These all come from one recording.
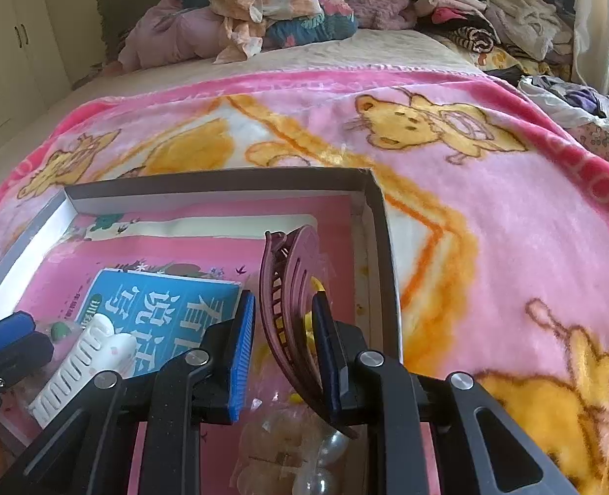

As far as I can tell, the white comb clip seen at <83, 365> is 106 mm from the camera.
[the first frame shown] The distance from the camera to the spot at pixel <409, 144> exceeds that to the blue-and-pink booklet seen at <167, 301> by 115 mm.
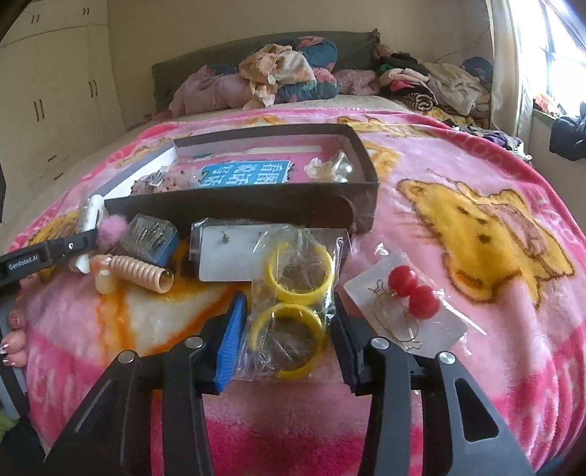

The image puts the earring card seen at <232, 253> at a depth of 149 mm.
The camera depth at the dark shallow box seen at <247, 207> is 163 mm.
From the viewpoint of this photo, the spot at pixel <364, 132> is 405 mm away.
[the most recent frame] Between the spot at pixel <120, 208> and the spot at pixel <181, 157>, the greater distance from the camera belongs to the spot at pixel <181, 157>.
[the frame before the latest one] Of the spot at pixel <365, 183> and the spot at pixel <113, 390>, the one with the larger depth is the spot at pixel <365, 183>.
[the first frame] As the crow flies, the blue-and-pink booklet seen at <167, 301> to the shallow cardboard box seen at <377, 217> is 139 mm.
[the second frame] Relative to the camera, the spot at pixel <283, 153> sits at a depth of 321 mm.
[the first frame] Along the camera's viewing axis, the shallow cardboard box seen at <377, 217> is 176 mm out.
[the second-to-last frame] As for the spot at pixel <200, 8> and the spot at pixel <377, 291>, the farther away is the spot at pixel <200, 8>.
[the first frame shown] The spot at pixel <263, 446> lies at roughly 93 mm from the camera.
